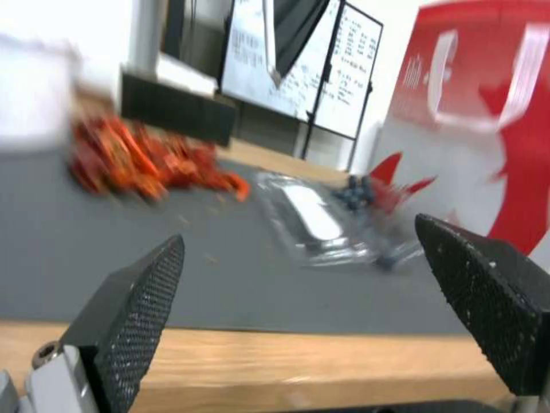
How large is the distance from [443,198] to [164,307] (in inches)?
18.68

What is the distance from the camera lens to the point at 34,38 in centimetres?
25.2

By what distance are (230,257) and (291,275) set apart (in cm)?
5.5

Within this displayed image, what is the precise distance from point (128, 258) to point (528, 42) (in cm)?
49.8

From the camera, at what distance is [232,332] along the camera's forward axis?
171mm

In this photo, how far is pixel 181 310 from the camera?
172 mm

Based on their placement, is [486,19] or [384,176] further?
[384,176]

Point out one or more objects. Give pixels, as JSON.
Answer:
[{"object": "container", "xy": [344, 226]}]

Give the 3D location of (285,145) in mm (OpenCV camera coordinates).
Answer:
(112, -479, 2835)

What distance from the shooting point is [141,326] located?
8.4 centimetres

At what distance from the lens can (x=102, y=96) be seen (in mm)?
613

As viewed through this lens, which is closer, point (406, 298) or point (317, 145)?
point (406, 298)

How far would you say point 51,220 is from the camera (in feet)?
0.666

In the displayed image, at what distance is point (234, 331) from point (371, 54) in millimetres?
3040

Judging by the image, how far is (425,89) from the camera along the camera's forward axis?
474 millimetres

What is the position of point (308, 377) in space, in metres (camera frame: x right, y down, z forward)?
(0.020, 0.074, 0.162)

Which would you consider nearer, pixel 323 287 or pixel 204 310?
pixel 204 310

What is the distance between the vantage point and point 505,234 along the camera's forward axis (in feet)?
1.297
